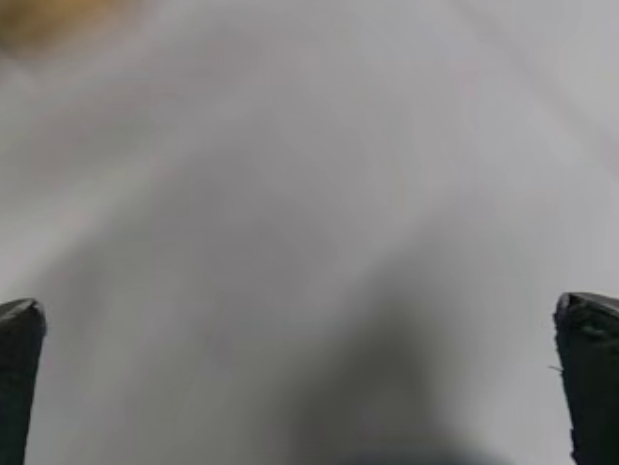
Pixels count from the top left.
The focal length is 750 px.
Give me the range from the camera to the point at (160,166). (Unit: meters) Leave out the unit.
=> 0.159
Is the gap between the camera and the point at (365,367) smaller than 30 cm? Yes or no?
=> Yes.
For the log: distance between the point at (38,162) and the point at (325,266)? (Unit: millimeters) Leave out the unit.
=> 64
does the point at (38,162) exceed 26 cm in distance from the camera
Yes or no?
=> No.
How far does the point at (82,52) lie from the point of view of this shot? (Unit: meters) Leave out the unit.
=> 0.163
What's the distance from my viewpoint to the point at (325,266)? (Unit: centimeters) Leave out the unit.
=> 16.5
